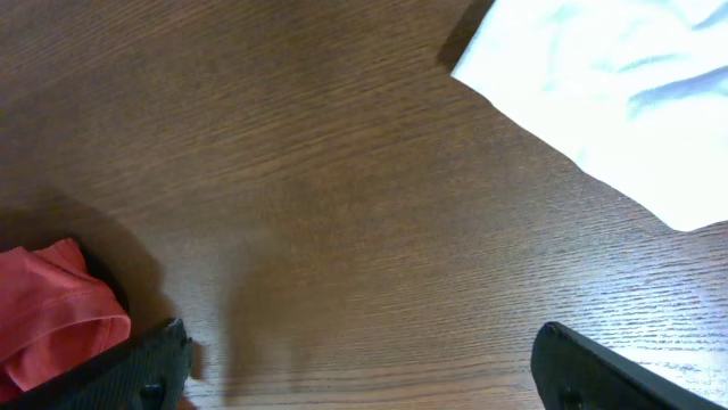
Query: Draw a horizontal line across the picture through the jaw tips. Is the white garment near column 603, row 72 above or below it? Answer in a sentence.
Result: The white garment near column 603, row 72 appears above the jaw tips in the picture.
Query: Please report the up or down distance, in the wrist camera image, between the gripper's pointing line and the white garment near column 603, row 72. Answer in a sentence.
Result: Jog 0.056 m up.
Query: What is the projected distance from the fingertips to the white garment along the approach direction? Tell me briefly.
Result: 0.111 m ahead.
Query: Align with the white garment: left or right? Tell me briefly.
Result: Should be right.
